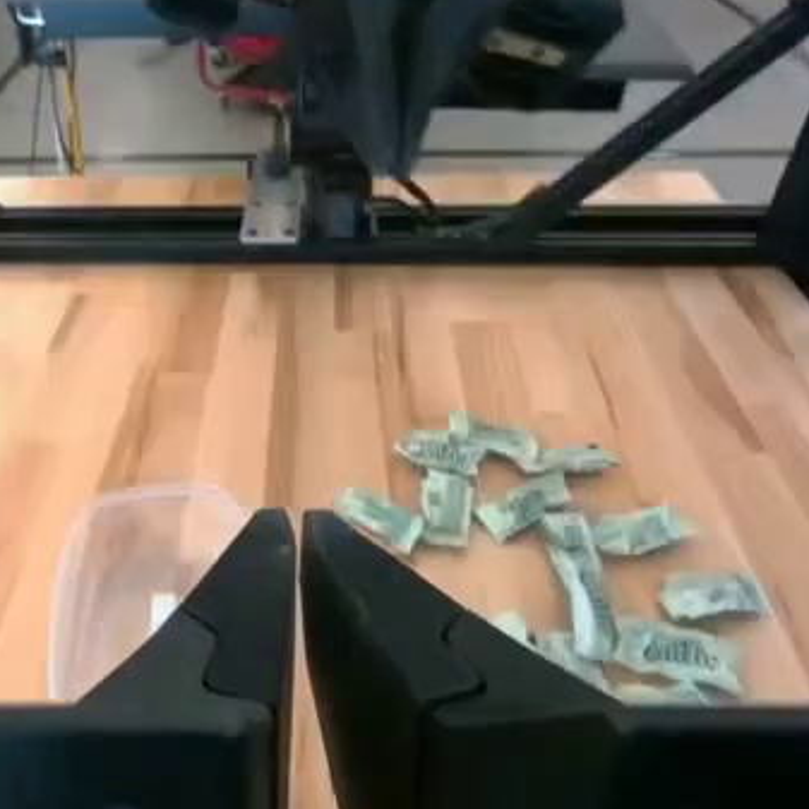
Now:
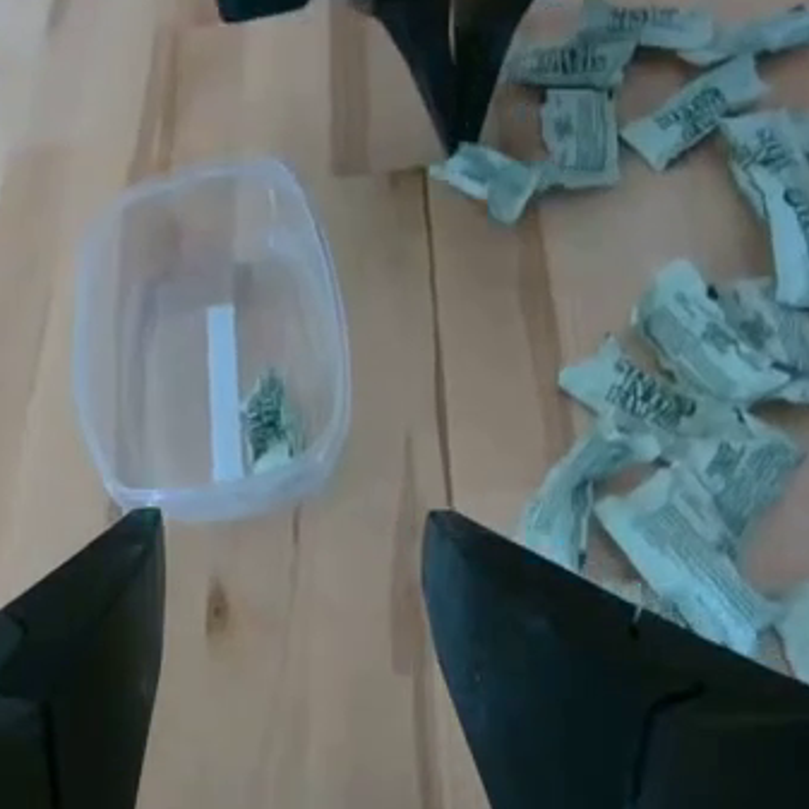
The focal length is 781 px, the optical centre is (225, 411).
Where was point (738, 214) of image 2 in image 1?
[550, 584]
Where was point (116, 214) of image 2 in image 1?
[86, 506]
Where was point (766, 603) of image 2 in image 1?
out of view
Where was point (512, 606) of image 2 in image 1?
on the gripper
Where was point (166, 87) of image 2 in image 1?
[141, 414]
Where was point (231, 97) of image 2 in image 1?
[191, 431]
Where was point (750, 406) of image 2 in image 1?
hidden
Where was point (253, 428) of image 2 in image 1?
hidden
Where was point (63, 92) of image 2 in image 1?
[57, 401]
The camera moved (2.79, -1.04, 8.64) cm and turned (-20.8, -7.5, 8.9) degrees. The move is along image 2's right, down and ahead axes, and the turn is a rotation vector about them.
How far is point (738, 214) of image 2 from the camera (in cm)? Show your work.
In image 1: (550, 584)
Lens distortion: small
Without the rotation = (550, 584) rotated by (20.8, 7.5, -8.9) degrees = (679, 235)
Disparity in x = 679 - 738 = -59 px
Pixels from centre = 679 - 225 = 454 px
Depth = (focal length * move right - pixels from centre * move ahead) / disparity = (781 * 2.79 - 454 * 8.64) / (-59) = (2178.99 - 3922.56) / (-59) = -1743.57 / (-59) = 29.6 cm
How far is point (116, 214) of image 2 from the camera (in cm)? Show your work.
In image 1: (86, 506)
Lens distortion: small
Without the rotation = (86, 506) rotated by (20.8, 7.5, -8.9) degrees = (183, 232)
Disparity in x = 183 - 116 = 67 px
Pixels from centre = 183 - 225 = -42 px
Depth = (focal length * move right - pixels from centre * move ahead) / disparity = (781 * 2.79 - (-42) * 8.64) / 67 = (2178.99 - (-362.88)) / 67 = 2541.87 / 67 = 37.9 cm
